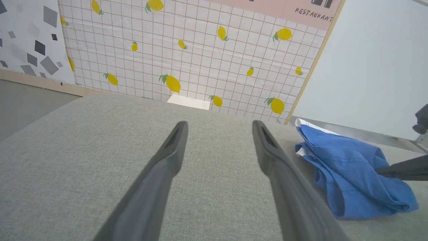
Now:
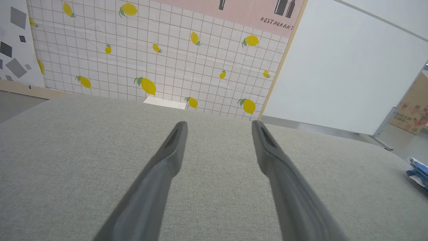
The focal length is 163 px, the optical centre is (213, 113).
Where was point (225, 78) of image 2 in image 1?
[253, 76]
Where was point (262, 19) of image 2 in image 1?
[297, 10]
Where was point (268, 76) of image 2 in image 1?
[300, 73]
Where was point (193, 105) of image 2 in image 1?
[218, 104]
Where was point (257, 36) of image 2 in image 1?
[291, 29]
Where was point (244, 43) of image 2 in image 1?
[275, 37]
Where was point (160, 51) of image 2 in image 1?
[186, 47]
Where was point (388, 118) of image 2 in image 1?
out of view
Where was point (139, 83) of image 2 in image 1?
[164, 81]
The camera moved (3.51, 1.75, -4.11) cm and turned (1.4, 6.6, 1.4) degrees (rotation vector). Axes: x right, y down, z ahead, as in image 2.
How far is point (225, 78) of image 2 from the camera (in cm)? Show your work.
Same point in image 1: (253, 76)
Lens distortion: small
Without the rotation = (253, 76) rotated by (-1.4, -6.6, -1.4) degrees = (233, 80)
Shift in x = 233 − 225 = 8 px, too small to triangulate
Depth by eye ≈ 89.8 cm
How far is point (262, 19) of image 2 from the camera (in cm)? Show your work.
Same point in image 1: (297, 10)
Lens distortion: small
Without the rotation = (297, 10) rotated by (-1.4, -6.6, -1.4) degrees = (271, 19)
Shift in x = 271 − 262 = 9 px, too small to triangulate
Depth by eye ≈ 77.0 cm
